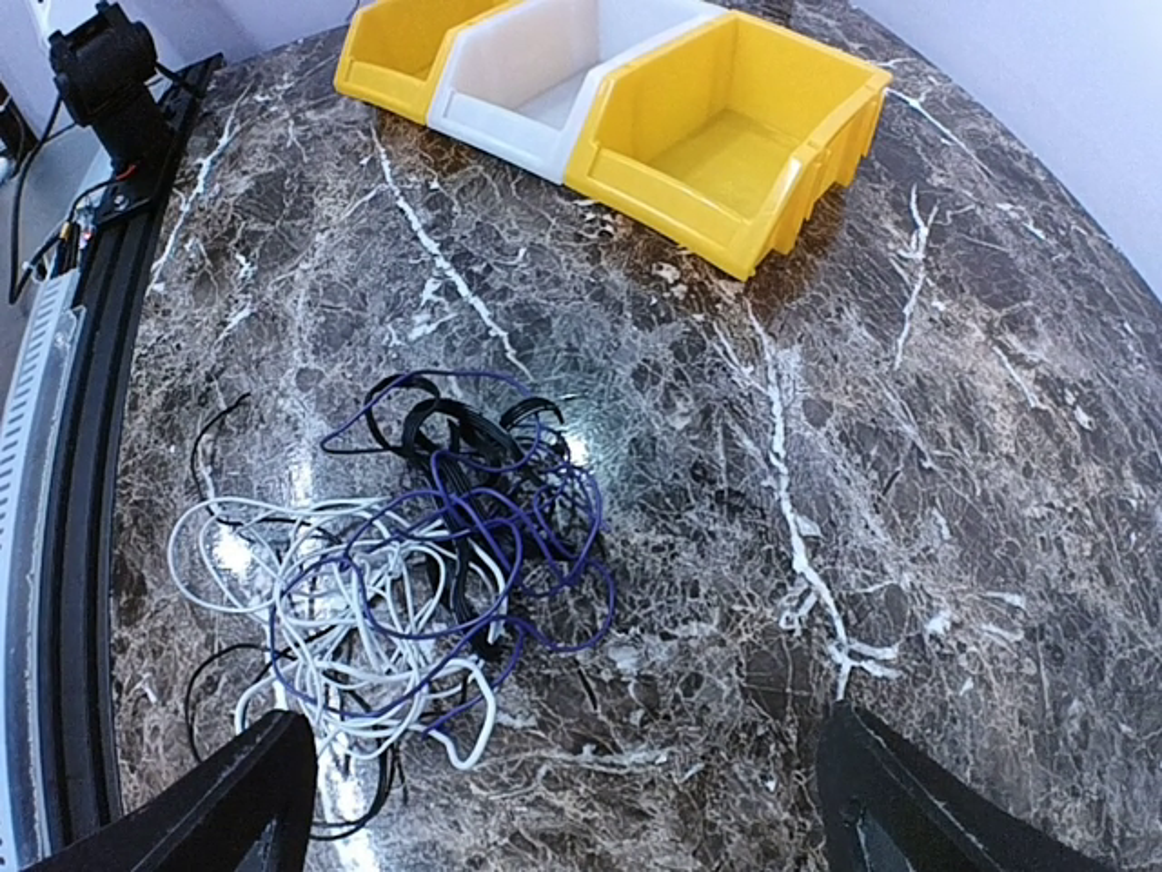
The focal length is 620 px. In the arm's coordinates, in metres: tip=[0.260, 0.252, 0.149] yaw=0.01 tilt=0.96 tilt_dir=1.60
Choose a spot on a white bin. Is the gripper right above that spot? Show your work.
White bin: pixel (527, 71)
Spot straight below the gripper: (580, 758)
Gap right in the image ≈ -0.028 m
Gap up in the image ≈ 0.423 m
Image right, in the arm's axes = (cos(yaw), sin(yaw)) = (cos(0.01), sin(0.01)) = (1.000, 0.010)
Image up, in the arm's axes = (-sin(yaw), cos(yaw)) = (-0.010, 1.000)
Move = gap right × image right + gap up × image up = -0.028 × (1.000, 0.010) + 0.423 × (-0.010, 1.000) = (-0.032, 0.423) m
Target = tip + move = (0.260, 0.252) + (-0.032, 0.423) = (0.228, 0.675) m
Distance to move = √((-0.032)² + 0.423²) = 0.424 m
Lined up (within 0.02 m)? 0.424 ≥ 0.02, so no
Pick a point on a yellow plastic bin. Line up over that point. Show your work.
Yellow plastic bin: pixel (716, 137)
Spot straight below the gripper: (580, 758)
Gap right in the image ≈ 0.102 m
Gap up in the image ≈ 0.366 m
Image right, in the arm's axes = (cos(yaw), sin(yaw)) = (cos(0.01), sin(0.01)) = (1.000, 0.010)
Image up, in the arm's axes = (-sin(yaw), cos(yaw)) = (-0.010, 1.000)
Move = gap right × image right + gap up × image up = 0.102 × (1.000, 0.010) + 0.366 × (-0.010, 1.000) = (0.098, 0.367) m
Target = tip + move = (0.260, 0.252) + (0.098, 0.367) = (0.358, 0.619) m
Distance to move = √(0.098² + 0.367²) = 0.380 m
Lined up before moving (within 0.02 m)? 0.380 ≥ 0.02, so no
